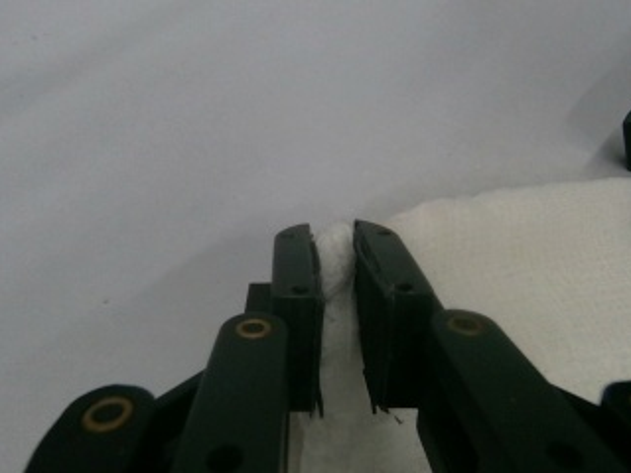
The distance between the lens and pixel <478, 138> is 0.145 m.
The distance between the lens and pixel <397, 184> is 0.133 m.
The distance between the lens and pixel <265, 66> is 0.144 m.
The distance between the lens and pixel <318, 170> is 0.130 m.
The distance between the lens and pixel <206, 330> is 0.106 m.
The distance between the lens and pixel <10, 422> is 0.091 m.
